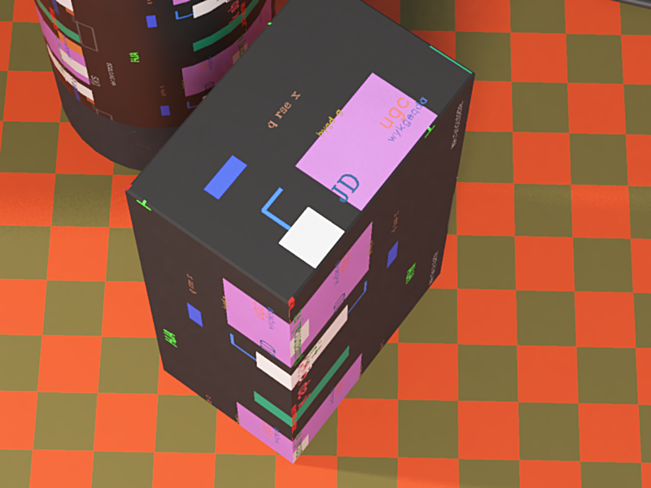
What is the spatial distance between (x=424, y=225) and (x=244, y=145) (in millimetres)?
102

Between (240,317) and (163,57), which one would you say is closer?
(240,317)

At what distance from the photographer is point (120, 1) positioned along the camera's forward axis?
0.617m

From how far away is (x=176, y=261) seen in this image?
58.1cm

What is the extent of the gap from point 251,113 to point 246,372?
4.19 inches

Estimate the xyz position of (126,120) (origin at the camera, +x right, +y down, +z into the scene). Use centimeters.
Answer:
(-7.4, -4.6, 70.1)

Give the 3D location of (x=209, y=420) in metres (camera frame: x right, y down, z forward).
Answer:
(-0.043, 0.066, 0.701)

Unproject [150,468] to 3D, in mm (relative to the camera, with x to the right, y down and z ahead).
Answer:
(-64, 82, 694)

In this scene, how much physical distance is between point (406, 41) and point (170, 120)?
0.148 m

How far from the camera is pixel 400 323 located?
71.4 cm

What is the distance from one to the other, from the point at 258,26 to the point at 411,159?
0.132 meters

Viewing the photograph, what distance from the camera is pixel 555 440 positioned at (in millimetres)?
700

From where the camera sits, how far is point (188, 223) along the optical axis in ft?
1.813

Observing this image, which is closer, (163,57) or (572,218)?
(163,57)

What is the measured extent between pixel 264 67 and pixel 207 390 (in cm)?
16.1

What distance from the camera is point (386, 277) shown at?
640mm

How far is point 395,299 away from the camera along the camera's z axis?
0.677 meters

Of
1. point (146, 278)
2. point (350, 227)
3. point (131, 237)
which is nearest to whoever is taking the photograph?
point (350, 227)

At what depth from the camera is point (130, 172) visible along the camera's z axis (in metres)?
0.740

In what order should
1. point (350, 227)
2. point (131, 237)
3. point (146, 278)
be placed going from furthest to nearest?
point (131, 237) > point (146, 278) > point (350, 227)

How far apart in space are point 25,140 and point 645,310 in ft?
0.823

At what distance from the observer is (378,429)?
70.1 cm
